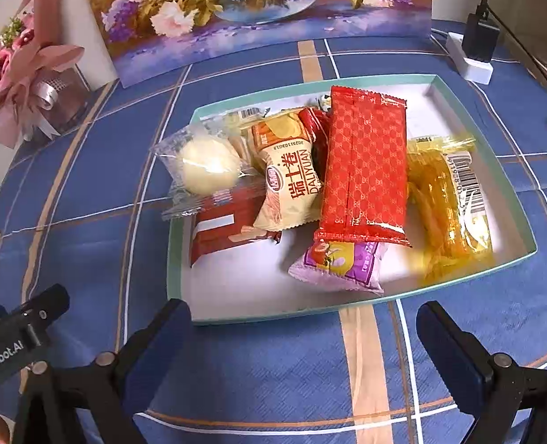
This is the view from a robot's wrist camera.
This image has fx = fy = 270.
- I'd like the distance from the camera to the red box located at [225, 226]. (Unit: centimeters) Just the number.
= 21.1
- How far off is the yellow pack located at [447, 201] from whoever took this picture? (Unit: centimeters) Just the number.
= 15.4
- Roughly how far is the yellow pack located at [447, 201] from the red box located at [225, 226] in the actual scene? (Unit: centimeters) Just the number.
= 16.3
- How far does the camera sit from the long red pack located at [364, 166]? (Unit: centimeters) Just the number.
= 16.7
